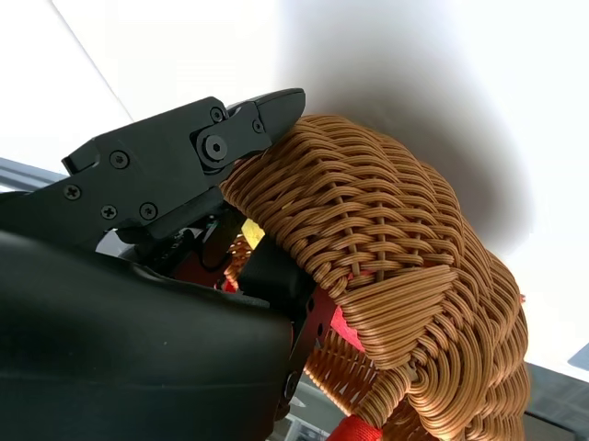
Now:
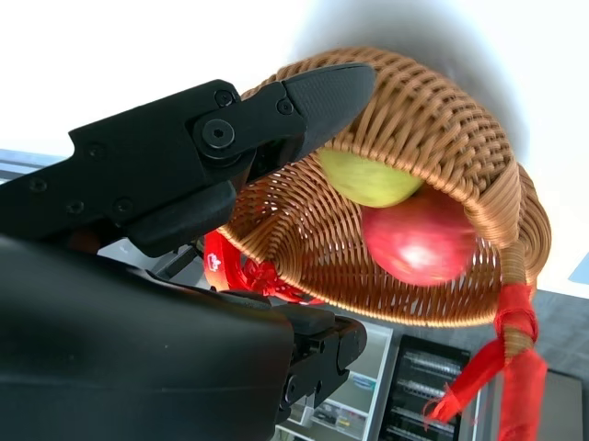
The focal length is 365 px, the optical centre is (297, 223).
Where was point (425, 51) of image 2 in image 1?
[441, 135]
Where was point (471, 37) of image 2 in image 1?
[488, 129]
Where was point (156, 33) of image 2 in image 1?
[175, 82]
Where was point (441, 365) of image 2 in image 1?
hidden
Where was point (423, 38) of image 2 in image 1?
[440, 123]
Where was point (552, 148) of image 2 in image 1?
[563, 238]
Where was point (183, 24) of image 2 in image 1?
[202, 78]
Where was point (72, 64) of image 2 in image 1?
[89, 97]
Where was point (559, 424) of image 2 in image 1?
out of view
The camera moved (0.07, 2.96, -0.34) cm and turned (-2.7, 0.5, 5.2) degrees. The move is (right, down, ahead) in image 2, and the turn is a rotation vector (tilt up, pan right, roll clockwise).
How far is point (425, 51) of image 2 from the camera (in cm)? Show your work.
Match in image 1: (441, 135)
Lens distortion: small
Without the rotation = (441, 135) rotated by (2.7, -0.5, -5.2) degrees = (430, 104)
Parallax in y = 104 - 51 = 53 px
Pixels from centre = 104 - 223 = -119 px
Depth = (focal length · move down - pixels from centre · move ahead) / parallax = (365 · 2.96 - (-119) · (-0.34)) / 53 = (1080.4 - 40.46) / 53 = 1039.94 / 53 = 19.6 cm
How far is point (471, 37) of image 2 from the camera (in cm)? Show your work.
Match in image 1: (488, 129)
Lens distortion: small
Without the rotation = (488, 129) rotated by (2.7, -0.5, -5.2) degrees = (477, 94)
Parallax in y = 94 - 37 = 57 px
Pixels from centre = 94 - 223 = -129 px
Depth = (focal length · move down - pixels from centre · move ahead) / parallax = (365 · 2.96 - (-129) · (-0.34)) / 57 = (1080.4 - 43.86) / 57 = 1036.54 / 57 = 18.2 cm
